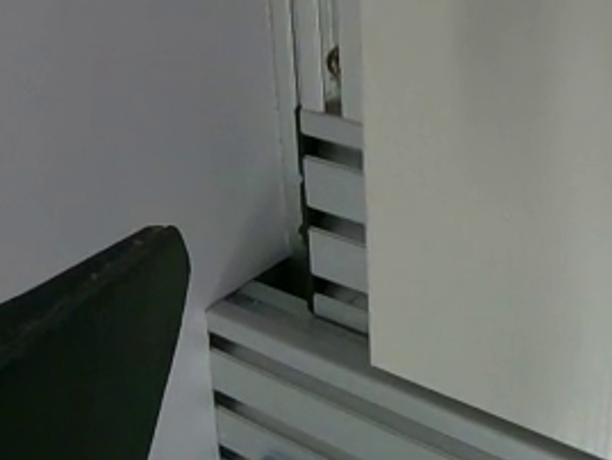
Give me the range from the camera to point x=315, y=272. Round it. 0.35 m
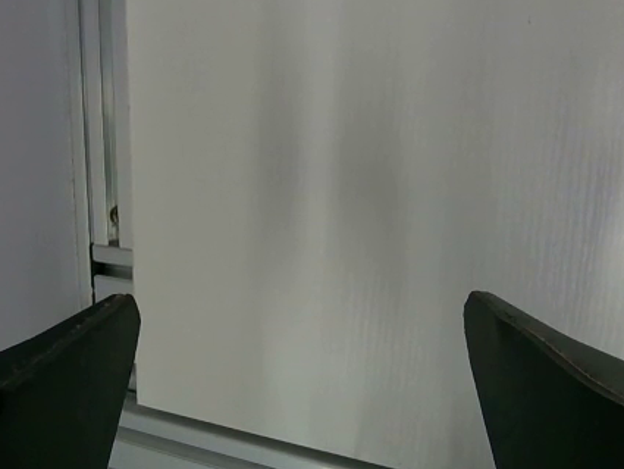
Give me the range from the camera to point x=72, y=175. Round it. 0.34 m
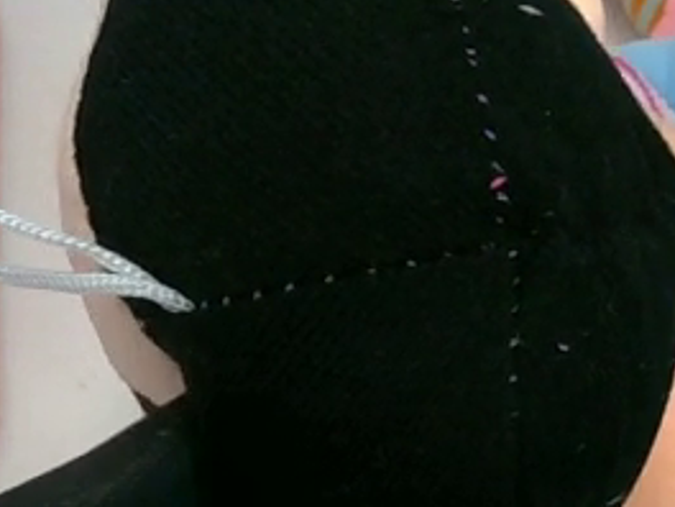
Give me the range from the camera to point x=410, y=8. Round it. 0.12 m
